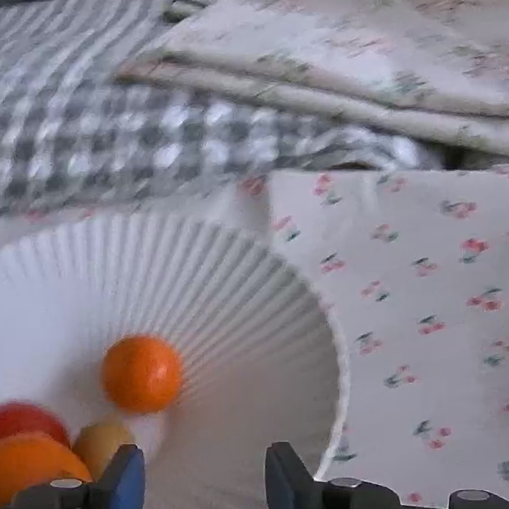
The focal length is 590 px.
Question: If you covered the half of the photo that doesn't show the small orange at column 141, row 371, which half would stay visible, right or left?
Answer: left

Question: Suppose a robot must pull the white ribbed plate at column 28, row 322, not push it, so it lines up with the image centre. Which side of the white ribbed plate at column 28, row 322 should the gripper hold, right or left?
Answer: right

